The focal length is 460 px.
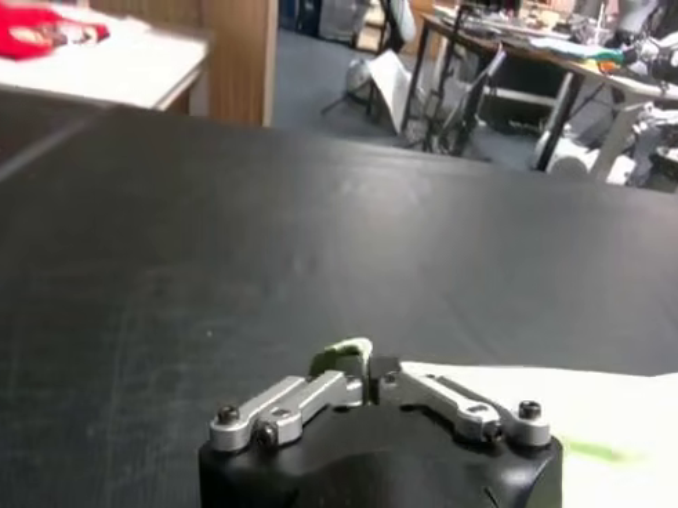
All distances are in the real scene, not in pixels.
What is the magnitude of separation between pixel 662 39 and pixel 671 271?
262.8 centimetres

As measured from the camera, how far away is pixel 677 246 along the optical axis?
46.0cm

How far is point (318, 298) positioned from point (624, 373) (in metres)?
0.20

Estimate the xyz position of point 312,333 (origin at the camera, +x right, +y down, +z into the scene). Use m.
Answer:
(-0.016, 0.047, 0.271)

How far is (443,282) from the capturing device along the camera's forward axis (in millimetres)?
337

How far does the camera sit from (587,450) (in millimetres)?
222

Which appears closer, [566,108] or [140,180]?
[140,180]

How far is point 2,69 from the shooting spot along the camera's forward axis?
0.56 meters

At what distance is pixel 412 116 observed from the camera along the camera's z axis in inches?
130.54

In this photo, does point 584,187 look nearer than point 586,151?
Yes

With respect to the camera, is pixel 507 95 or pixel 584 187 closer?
pixel 584 187

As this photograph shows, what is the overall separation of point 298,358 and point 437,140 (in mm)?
2114

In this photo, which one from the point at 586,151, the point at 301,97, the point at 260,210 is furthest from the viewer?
the point at 301,97

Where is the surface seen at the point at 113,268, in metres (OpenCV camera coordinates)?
(-0.143, 0.009, 0.290)

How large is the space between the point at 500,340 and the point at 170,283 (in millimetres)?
215

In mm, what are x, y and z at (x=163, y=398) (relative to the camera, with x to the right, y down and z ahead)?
(-84, 69, 218)

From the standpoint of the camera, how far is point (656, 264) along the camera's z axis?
1.370 ft

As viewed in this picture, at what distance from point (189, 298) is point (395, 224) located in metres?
0.19

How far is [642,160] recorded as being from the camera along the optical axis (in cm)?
293.7

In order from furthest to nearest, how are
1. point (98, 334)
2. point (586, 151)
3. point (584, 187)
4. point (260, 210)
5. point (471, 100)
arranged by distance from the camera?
point (586, 151) → point (471, 100) → point (584, 187) → point (260, 210) → point (98, 334)

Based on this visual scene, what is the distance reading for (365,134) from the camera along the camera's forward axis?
304.5cm

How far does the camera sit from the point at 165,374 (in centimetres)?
23.0
